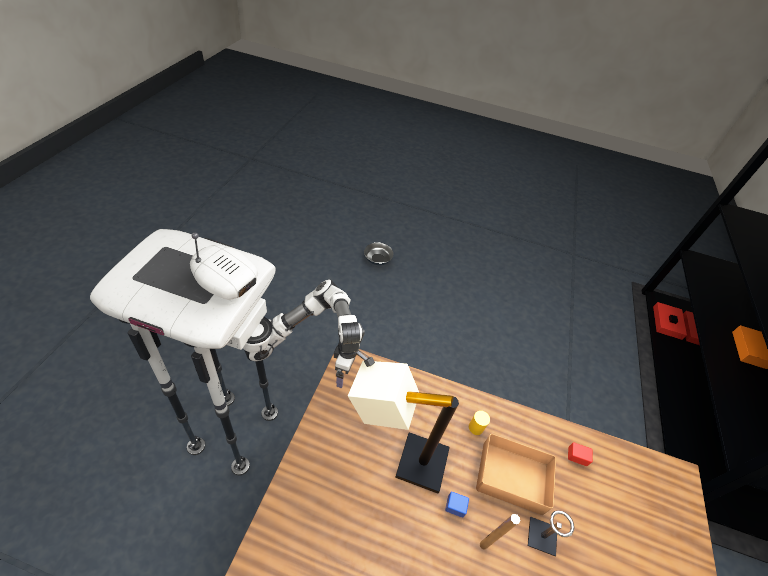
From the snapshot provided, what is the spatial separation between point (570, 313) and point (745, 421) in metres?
1.311

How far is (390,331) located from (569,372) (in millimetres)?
1289

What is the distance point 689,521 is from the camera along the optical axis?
1.680 metres

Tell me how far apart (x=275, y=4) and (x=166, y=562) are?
6269mm

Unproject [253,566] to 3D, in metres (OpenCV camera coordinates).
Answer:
(-0.419, 0.894, 1.421)

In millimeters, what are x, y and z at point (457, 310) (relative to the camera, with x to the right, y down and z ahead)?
(561, 172, 3376)

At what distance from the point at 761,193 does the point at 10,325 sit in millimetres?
6303

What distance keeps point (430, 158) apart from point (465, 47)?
1798 millimetres

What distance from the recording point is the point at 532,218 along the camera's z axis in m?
4.270

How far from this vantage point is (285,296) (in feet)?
10.721

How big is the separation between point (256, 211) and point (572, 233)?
2.918 m

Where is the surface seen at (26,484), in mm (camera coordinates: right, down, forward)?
(-1820, 1000, 2253)

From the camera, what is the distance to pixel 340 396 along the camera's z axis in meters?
1.854

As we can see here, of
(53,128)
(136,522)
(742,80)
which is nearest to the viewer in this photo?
(136,522)

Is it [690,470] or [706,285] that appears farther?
[706,285]

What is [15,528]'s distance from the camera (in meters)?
2.123

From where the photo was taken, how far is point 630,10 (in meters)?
4.727

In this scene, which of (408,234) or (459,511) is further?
(408,234)

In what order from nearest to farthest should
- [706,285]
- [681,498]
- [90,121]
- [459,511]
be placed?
1. [459,511]
2. [681,498]
3. [706,285]
4. [90,121]

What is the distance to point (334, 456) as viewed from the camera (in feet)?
5.528

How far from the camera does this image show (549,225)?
4227 millimetres

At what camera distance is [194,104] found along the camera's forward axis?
194.45 inches

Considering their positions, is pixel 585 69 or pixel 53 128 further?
pixel 585 69
